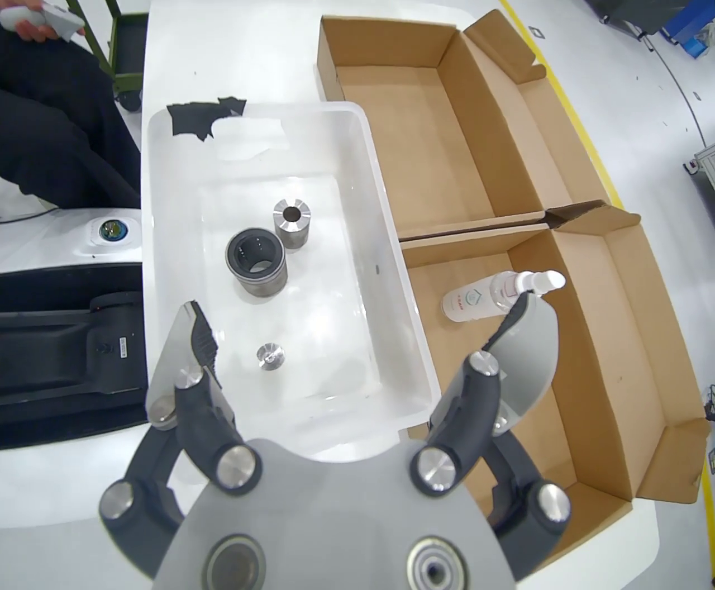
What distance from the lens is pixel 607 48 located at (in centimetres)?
181.0

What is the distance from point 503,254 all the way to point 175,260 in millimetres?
387

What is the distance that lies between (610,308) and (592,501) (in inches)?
9.14

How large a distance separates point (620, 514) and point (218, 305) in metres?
0.48

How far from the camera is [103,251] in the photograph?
0.48 meters

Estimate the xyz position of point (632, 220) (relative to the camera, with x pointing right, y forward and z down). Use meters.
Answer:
(0.418, 0.362, -0.096)

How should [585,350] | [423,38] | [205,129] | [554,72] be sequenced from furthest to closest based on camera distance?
[554,72] > [423,38] > [585,350] > [205,129]

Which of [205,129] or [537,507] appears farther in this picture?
[205,129]

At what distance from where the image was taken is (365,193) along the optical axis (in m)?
0.27

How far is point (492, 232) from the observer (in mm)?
288

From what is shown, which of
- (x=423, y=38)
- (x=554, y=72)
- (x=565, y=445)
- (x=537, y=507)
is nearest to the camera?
(x=537, y=507)

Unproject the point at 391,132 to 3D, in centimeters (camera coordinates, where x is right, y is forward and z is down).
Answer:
(5.9, 37.5, -21.8)

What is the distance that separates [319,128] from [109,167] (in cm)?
52.7

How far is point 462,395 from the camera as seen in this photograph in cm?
7.7

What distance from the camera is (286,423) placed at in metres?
0.26

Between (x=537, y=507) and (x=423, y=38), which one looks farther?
(x=423, y=38)

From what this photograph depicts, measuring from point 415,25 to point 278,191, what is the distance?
0.31 m

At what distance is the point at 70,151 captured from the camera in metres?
0.44

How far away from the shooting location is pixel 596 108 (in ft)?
5.00

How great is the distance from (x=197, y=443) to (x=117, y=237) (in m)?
0.60

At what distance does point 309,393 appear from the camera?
0.28 m

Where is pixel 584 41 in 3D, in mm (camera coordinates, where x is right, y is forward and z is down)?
(1751, 1740, -1824)

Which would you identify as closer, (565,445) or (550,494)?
(550,494)
